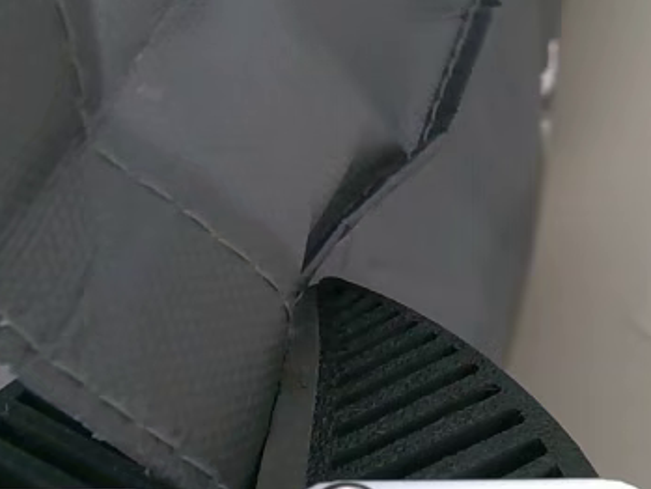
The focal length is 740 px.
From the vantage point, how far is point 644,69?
0.28 m

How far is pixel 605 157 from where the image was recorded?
28.4 centimetres

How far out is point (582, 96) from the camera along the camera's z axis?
1.003 feet

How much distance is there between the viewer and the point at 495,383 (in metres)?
0.09

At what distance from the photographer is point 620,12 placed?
0.30 metres

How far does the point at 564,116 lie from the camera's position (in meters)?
0.31

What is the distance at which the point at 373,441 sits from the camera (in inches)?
3.26

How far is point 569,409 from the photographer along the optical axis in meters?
0.26

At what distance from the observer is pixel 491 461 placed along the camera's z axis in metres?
0.08
